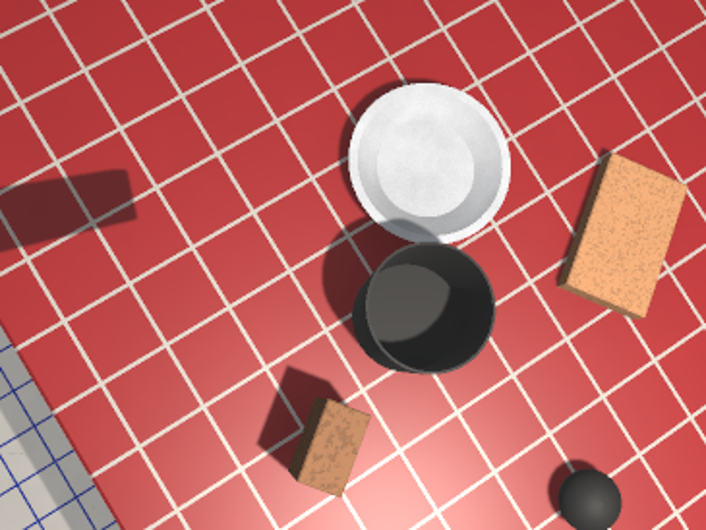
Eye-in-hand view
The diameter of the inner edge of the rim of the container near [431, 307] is 5.8 cm.
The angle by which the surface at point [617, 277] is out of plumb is 90 degrees.
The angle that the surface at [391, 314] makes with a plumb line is 90 degrees.
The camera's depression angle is 79 degrees.
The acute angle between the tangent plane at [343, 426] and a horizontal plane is 0 degrees.
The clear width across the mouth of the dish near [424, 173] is 7.7 cm.
